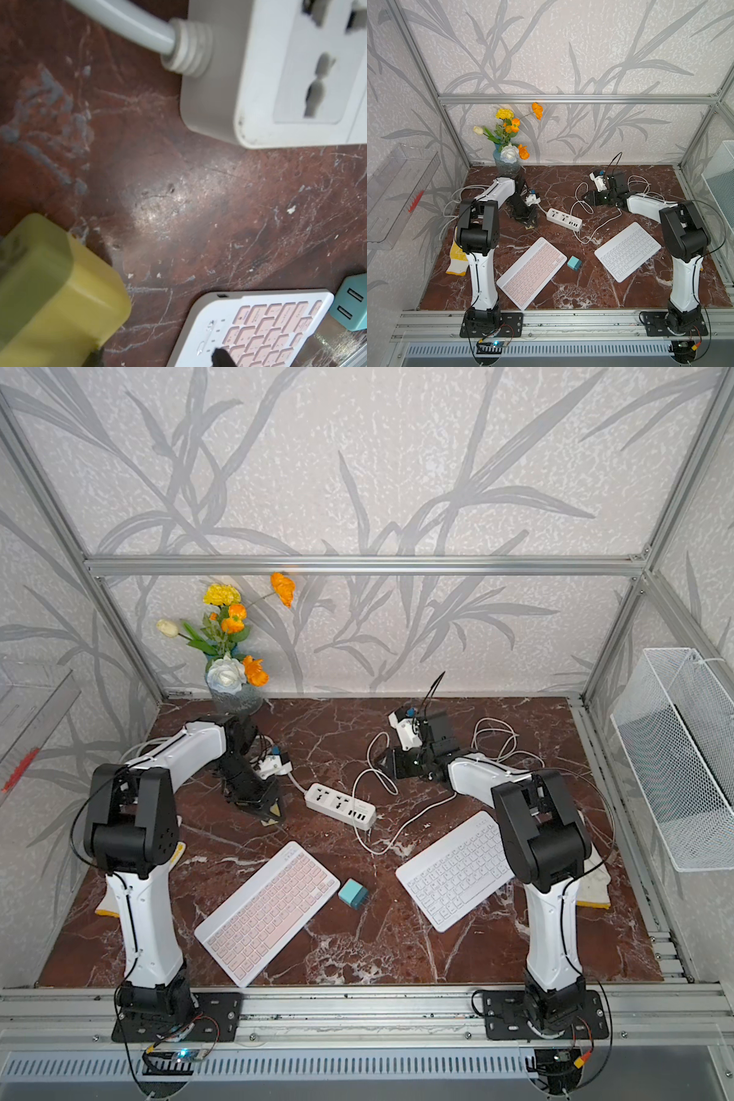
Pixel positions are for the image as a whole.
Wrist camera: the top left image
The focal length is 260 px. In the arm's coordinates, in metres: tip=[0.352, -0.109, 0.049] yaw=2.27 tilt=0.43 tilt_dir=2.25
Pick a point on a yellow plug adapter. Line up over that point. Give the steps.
Yellow plug adapter: pixel (36, 302)
Going straight down, the gripper lands at: (127, 294)
Error right in the image ~ -0.035 m
Error up in the image ~ 0.033 m, ignoring height (the point only appears below the landing spot because of the viewpoint)
Image right, in the arm's axes = (cos(yaw), sin(yaw)) = (cos(2.27), sin(2.27)) = (-0.644, 0.765)
Image up, in the arm's axes = (-sin(yaw), cos(yaw)) = (-0.765, -0.644)
Move = error right * image right + error up * image up = -0.035 * (-0.644, 0.765) + 0.033 * (-0.765, -0.644) = (-0.003, -0.048) m
Goal = tip + move = (0.352, -0.109) + (-0.003, -0.048) = (0.349, -0.157) m
Distance to move = sqrt((-0.003)**2 + (-0.048)**2) = 0.048 m
Lined up before the move (within 0.02 m)? 0.048 >= 0.02, so no
